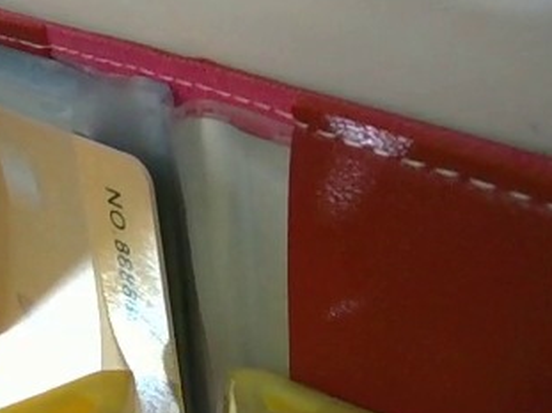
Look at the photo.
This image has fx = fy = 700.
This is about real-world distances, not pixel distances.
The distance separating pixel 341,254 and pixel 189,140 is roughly 21 millimeters.
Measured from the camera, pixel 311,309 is 78 millimeters away.
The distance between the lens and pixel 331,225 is 72 millimeters.
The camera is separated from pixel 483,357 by 67 millimeters.
